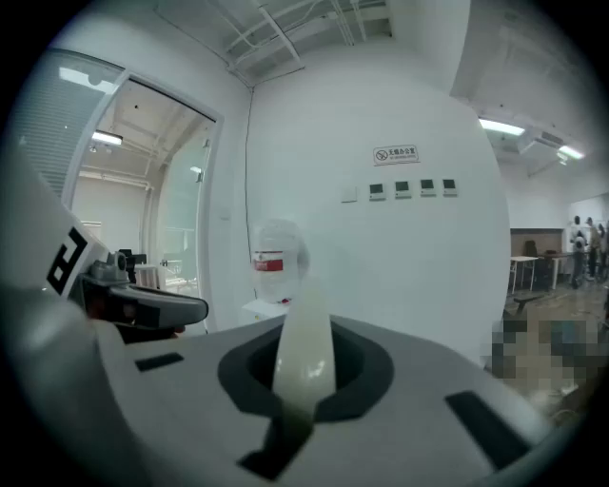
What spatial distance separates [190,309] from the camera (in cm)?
11.5

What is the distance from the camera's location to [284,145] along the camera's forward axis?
3.105 feet

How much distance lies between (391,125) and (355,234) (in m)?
0.705

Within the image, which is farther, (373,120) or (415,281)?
(373,120)

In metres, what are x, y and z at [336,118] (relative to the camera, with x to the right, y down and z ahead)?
(0.201, -0.836, 0.777)

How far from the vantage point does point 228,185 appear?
110.9 centimetres

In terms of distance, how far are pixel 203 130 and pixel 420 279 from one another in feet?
6.755

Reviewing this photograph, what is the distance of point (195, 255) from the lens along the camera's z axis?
922 millimetres

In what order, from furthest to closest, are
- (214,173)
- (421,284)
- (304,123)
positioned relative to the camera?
(214,173) > (304,123) > (421,284)

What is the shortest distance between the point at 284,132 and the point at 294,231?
2.747ft

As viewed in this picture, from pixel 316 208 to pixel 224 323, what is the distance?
118.2 cm

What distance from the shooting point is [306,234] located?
0.854m

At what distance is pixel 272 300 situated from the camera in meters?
0.699

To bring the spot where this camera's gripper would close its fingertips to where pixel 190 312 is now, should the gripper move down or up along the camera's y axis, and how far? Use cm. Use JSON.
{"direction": "down", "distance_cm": 2.0}

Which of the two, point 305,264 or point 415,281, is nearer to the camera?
point 415,281

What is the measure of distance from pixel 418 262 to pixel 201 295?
4.598ft

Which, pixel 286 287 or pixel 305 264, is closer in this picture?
pixel 286 287

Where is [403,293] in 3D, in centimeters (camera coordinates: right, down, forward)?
(48.8, 25.8, 61.4)

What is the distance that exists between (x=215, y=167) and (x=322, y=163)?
888 millimetres

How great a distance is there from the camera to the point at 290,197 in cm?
90.7

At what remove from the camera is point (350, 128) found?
29.04 inches

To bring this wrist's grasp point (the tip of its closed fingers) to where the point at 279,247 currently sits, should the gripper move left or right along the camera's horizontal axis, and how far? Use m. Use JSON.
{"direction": "left", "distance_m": 0.126}

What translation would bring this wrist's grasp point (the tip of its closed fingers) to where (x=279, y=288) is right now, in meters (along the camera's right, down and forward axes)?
(-0.131, 0.183, 0.591)

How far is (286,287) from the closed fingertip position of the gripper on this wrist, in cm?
64.5

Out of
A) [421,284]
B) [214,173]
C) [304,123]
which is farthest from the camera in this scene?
[214,173]

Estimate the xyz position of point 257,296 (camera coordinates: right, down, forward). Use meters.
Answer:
(-0.369, 0.408, 1.007)

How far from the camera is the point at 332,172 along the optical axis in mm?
790
